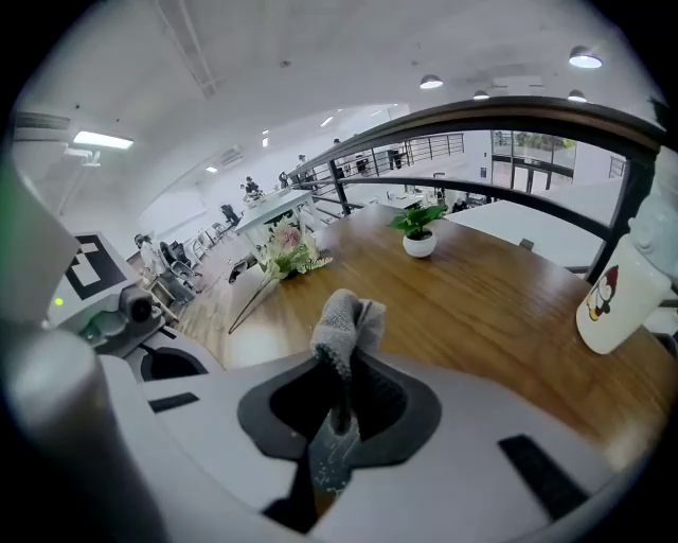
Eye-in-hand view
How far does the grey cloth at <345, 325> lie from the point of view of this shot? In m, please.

0.101 m.

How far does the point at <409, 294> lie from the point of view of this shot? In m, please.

0.235 m.

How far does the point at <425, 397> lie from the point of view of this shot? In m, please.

0.051 m.

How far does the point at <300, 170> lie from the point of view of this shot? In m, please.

1.639 m.

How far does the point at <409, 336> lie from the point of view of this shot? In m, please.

0.186 m.

